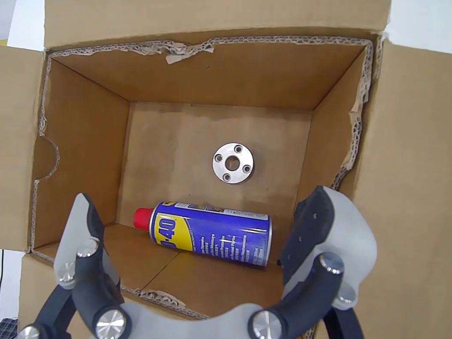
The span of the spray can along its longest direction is 18.9 cm.
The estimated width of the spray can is 6.1 cm.
